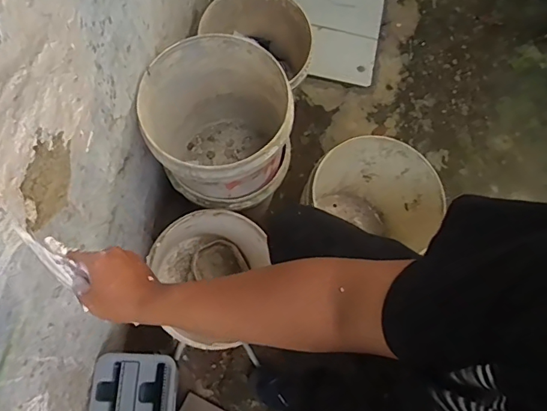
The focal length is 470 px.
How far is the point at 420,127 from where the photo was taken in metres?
1.710

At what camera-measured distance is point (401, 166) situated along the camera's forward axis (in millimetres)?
1211

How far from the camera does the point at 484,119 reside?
1761mm

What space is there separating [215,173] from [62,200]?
309mm

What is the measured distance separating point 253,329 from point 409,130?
4.539 ft

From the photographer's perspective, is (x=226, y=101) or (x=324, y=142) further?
(x=324, y=142)

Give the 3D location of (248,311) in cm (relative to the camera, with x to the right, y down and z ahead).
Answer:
(-2.5, 10.7, 47.3)

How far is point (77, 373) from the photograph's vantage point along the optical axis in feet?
3.142

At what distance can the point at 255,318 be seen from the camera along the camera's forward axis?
0.470 metres

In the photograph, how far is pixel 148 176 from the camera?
4.022 ft

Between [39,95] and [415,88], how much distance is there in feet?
4.822

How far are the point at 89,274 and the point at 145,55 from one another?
0.602 m

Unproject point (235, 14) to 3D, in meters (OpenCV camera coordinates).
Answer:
(-0.116, -0.577, 1.410)

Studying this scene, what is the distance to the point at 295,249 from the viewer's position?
2.764 ft

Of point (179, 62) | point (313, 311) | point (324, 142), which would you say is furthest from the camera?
point (324, 142)

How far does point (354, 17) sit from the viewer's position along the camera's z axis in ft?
5.889

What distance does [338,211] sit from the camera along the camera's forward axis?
1505mm

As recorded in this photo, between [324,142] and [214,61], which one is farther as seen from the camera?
[324,142]

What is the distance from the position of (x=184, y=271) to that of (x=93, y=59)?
84.7cm

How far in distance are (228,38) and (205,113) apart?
311 mm

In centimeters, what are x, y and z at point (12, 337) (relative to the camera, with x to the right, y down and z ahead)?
(-36.5, 18.5, 64.9)

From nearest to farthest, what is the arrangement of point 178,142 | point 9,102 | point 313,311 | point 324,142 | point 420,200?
point 313,311, point 9,102, point 420,200, point 178,142, point 324,142

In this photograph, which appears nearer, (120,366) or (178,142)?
(120,366)
